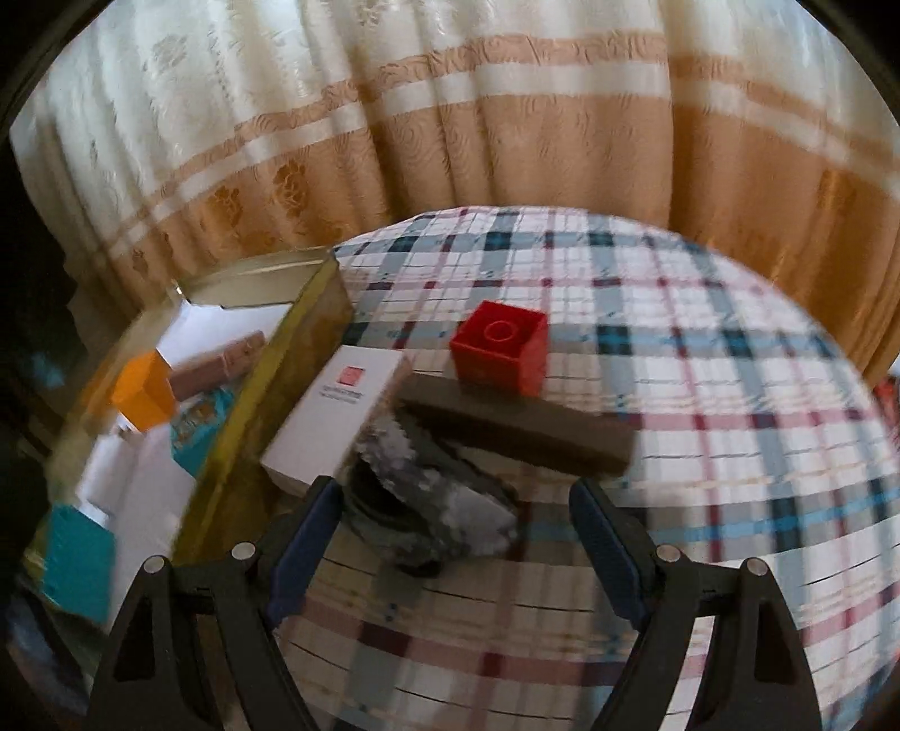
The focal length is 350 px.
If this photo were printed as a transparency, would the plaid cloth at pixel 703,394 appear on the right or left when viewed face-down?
left

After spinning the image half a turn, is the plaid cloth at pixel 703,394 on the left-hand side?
yes

